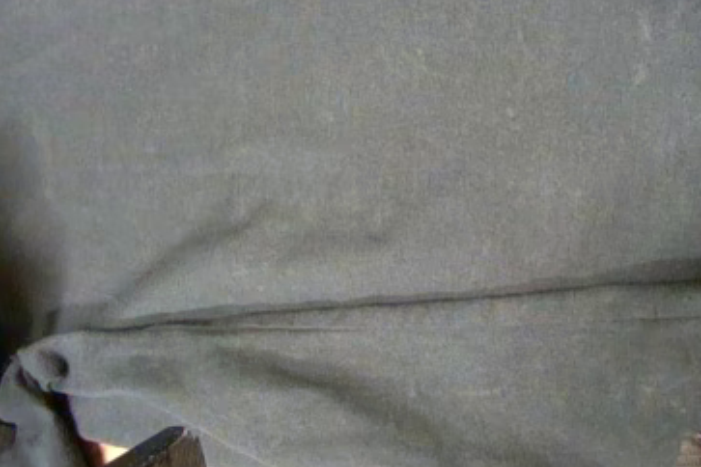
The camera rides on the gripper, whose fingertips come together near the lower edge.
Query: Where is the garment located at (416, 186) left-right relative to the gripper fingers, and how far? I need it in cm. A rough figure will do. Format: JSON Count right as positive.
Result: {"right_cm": -1}
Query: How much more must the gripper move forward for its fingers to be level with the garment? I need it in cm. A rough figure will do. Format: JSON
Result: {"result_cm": 15}
